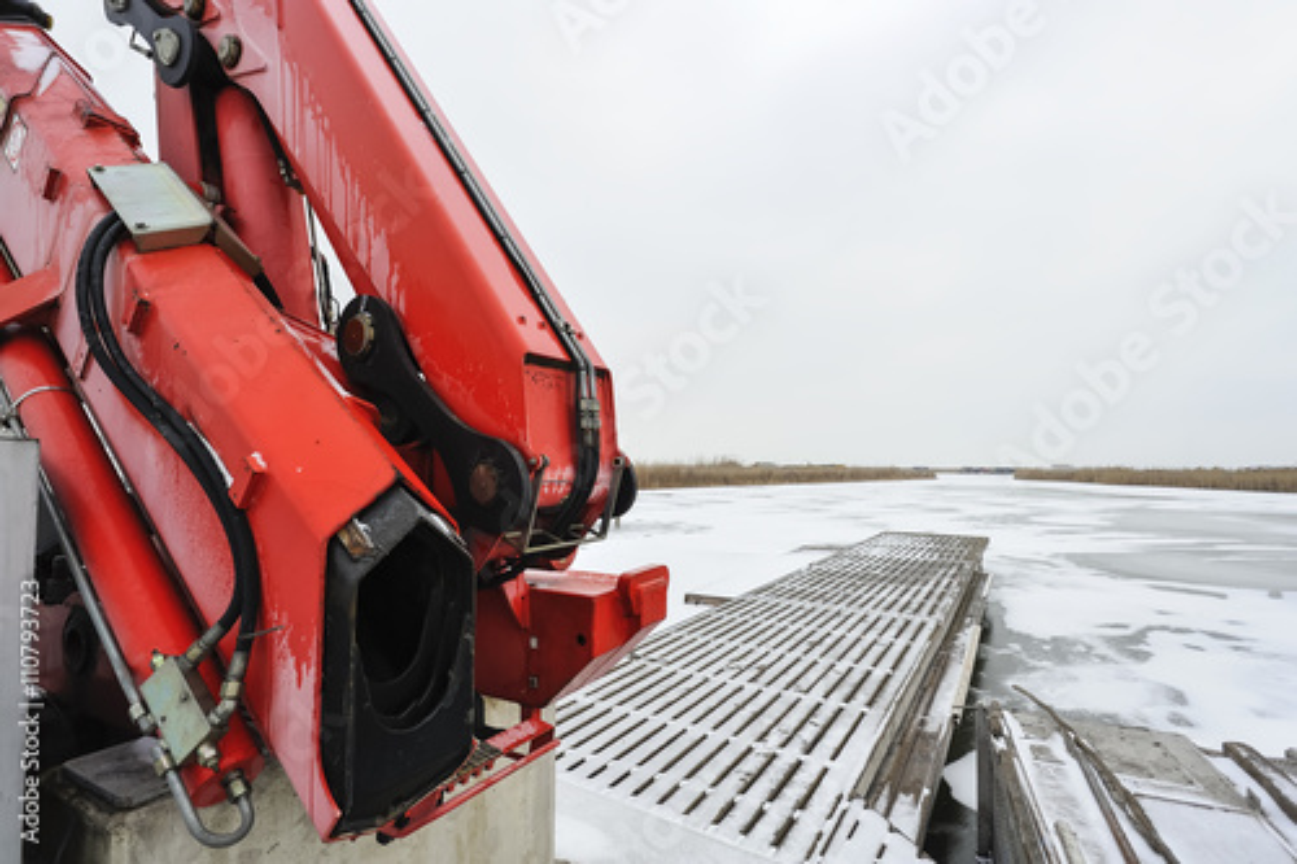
How much is the distance from the metal plate near (x=154, y=206) to the hydraulic hose near (x=175, y=437)? Use a full sentence.
The segment joining the metal plate near (x=154, y=206) and the hydraulic hose near (x=175, y=437) has a length of 50 cm.
Say how far the spot at (x=325, y=193) is from the spot at (x=276, y=470). Use a full sentence.
Going straight from the spot at (x=325, y=193) to the spot at (x=276, y=470) covers 66 cm.
which one is more distant the spot at (x=265, y=188) or the metal plate near (x=154, y=206)
Use a full sentence.
Of the spot at (x=265, y=188) and the metal plate near (x=154, y=206), the more distant from the viewpoint is the spot at (x=265, y=188).
Distance of the hydraulic hose near (x=175, y=437) from camera < 200 cm?
yes
Depth reading at the spot at (x=276, y=470)? Use a full sentence.
The spot at (x=276, y=470) lies at roughly 132 cm from the camera.
For this image, determine the depth of the spot at (x=245, y=136). Use a full sentence.
The spot at (x=245, y=136) is at a depth of 184 cm.
Say the depth of the spot at (x=325, y=193). Use a full sentence.
Looking through the camera, the spot at (x=325, y=193) is about 166 cm away.
what is distance between the spot at (x=265, y=188) and the spot at (x=245, y=136)
Use a full sentence.
The distance separating the spot at (x=265, y=188) and the spot at (x=245, y=136) is roughly 12 cm.
